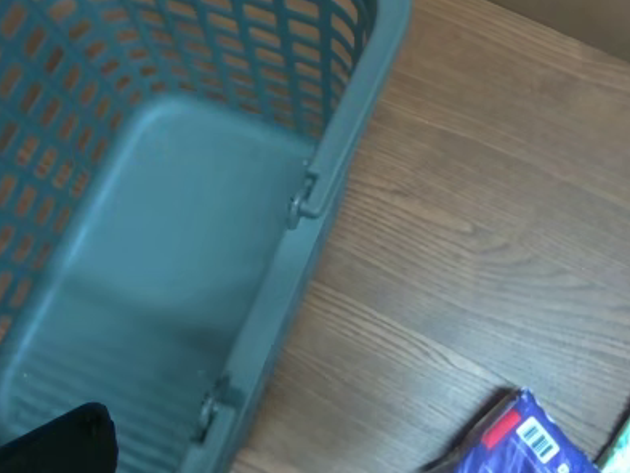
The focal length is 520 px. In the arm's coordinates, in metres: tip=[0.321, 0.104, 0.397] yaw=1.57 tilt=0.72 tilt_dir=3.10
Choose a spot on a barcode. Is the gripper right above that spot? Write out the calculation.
Barcode: pixel (531, 432)
Where the gripper would land: (359, 399)
Error right in the image ≈ 0.141 m
Error up in the image ≈ -0.024 m
Image right, in the arm's axes = (cos(yaw), sin(yaw)) = (cos(1.57), sin(1.57)) = (0.001, 1.000)
Image up, in the arm's axes = (-sin(yaw), cos(yaw)) = (-1.000, 0.001)
Move = error right × image right + error up × image up = 0.141 × (0.001, 1.000) + (-0.024) × (-1.000, 0.001) = (0.024, 0.141) m
Goal = tip + move = (0.321, 0.104) + (0.024, 0.141) = (0.345, 0.245) m
Distance to move = √(0.024² + 0.141²) = 0.143 m
Lined up (within 0.02 m)? 0.143 ≥ 0.02, so no
